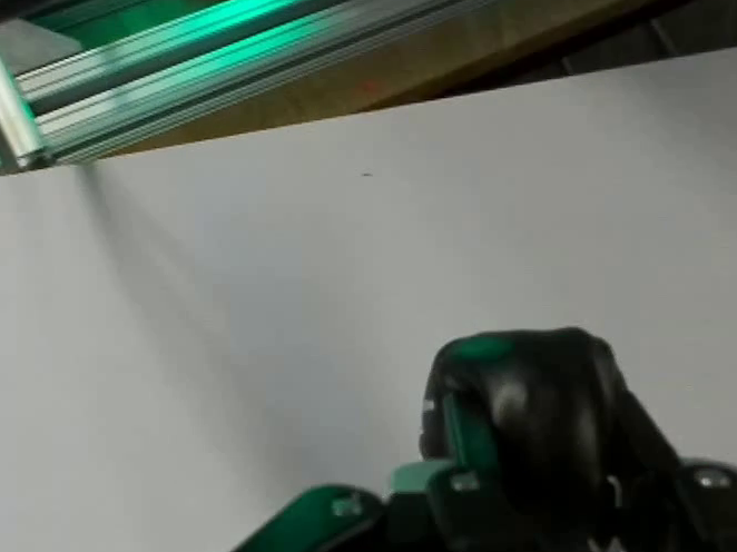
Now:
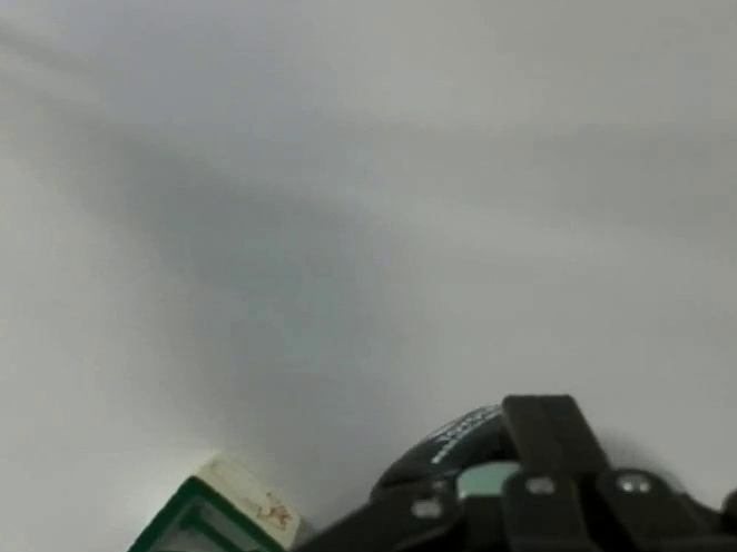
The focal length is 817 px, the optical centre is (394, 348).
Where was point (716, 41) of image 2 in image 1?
[579, 292]
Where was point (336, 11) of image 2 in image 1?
[370, 279]
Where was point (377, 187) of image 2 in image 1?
[400, 378]
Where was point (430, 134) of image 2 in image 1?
[428, 346]
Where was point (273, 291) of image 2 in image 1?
[341, 442]
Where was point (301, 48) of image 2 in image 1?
[351, 300]
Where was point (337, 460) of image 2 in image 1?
hidden
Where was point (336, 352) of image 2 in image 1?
[381, 478]
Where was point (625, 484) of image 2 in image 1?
on the gripper
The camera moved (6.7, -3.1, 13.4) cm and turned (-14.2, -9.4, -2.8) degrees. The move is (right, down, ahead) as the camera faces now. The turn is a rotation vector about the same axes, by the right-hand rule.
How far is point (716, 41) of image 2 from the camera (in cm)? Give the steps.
Match in image 1: (579, 292)
Lens distortion: small
Corrected for the turn = (579, 292) rotated by (14.2, 9.4, 2.8) degrees = (749, 85)
Shift in y = 85 - 41 = 44 px
Pixels from centre = 85 - 348 = -263 px
Depth = (focal length × move down - pixels from centre × move ahead) / shift = (817 × (-3.1) - (-263) × 13.4) / 44 = (-2532.7 - (-3524.2)) / 44 = 991.5 / 44 = 22.5 cm
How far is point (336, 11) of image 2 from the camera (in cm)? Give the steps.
Match in image 1: (370, 279)
Lens distortion: small
Corrected for the turn = (370, 279) rotated by (14.2, 9.4, 2.8) degrees = (517, 66)
Shift in x = 517 - 336 = 181 px
Pixels from centre = 517 - 394 = 123 px
Depth = (focal length × move right - pixels from centre × move ahead) / shift = (817 × 6.7 - 123 × 13.4) / 181 = (5473.9 - 1648.2) / 181 = 3825.7 / 181 = 21.1 cm
